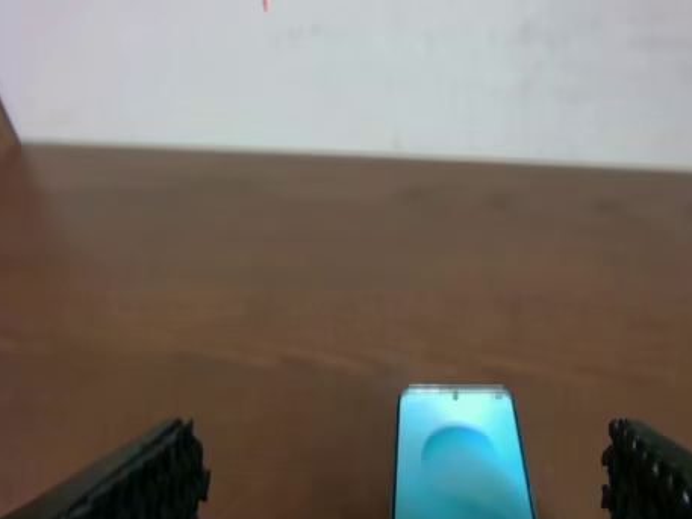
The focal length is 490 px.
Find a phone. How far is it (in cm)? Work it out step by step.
Position in the image: (464, 498)
Edges: (395, 465), (524, 465)
Span in the image = 524 - 395 = 129 px
Actual span ~ 6.7 cm
Distance from the camera = focal length * actual span / span in the image = 490 * 6.7 / 129 = 25.4 cm
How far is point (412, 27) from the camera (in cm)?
52.1
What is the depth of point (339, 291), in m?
0.390
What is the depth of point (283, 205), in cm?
50.5
